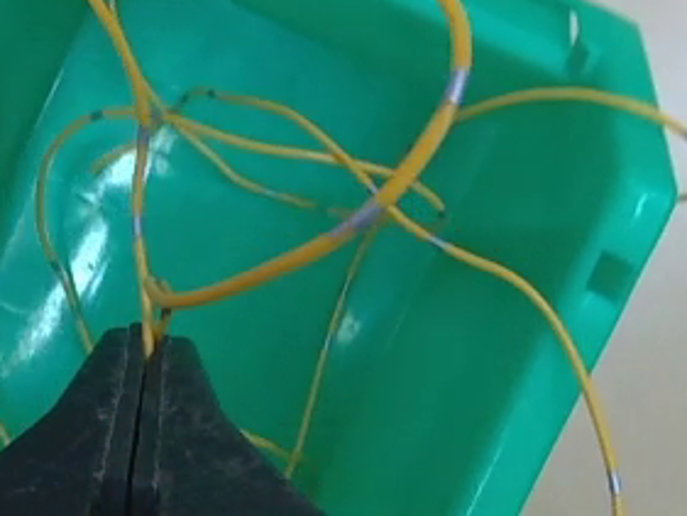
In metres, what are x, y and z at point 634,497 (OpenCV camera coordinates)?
(0.069, 0.057, 0.244)

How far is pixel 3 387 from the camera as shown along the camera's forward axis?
21.2 cm

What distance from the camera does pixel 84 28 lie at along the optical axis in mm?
211

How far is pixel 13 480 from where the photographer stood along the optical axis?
3.32 inches

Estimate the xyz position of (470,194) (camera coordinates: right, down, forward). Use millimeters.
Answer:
(27, -14, 217)

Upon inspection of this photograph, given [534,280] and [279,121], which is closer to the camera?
[534,280]

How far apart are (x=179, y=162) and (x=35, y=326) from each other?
5.0 centimetres

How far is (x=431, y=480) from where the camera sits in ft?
0.552

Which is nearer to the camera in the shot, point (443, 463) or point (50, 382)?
point (443, 463)

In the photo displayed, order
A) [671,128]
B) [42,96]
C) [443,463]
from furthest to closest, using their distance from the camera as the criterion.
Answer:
[671,128] → [42,96] → [443,463]

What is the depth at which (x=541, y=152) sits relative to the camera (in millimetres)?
191

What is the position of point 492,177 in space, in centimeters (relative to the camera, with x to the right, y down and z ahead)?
(3.1, -1.7, 20.9)

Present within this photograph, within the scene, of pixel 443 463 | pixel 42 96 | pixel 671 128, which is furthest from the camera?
pixel 671 128

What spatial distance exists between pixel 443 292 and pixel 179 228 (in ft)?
0.200

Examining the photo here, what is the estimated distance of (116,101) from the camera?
214 millimetres

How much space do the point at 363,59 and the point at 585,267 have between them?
0.086 metres

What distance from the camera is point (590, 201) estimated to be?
0.531 ft

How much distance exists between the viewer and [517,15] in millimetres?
183

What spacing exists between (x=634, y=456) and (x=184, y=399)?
0.162 m

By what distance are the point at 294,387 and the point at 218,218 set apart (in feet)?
0.142

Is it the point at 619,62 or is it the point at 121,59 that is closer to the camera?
the point at 619,62

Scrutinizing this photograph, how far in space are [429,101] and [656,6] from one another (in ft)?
0.197

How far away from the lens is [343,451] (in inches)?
8.66
